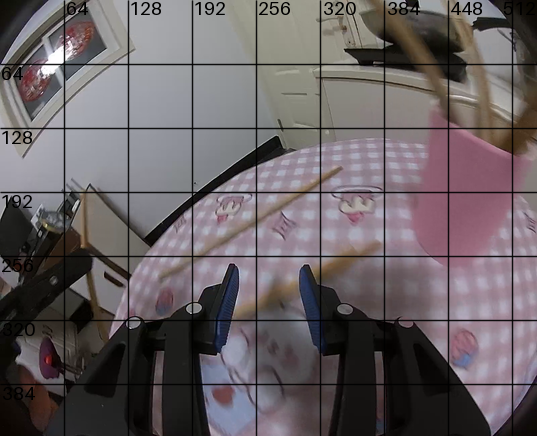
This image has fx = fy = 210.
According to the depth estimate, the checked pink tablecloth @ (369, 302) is 0.129 m from the camera.
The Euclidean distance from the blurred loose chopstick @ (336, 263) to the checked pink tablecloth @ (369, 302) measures 0.043 m.
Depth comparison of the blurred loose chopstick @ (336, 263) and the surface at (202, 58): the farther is the surface at (202, 58).
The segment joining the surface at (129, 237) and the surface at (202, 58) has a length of 1.283 m.
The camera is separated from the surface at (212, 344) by 0.064 m.
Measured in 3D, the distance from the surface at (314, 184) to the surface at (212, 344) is 0.201 m.
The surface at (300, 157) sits 0.277 m from the camera.
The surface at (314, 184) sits 0.231 m from the camera.
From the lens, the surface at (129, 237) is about 1.127 m away.
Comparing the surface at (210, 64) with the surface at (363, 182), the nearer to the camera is the surface at (363, 182).
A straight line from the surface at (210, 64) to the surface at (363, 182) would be 1.421 m long.
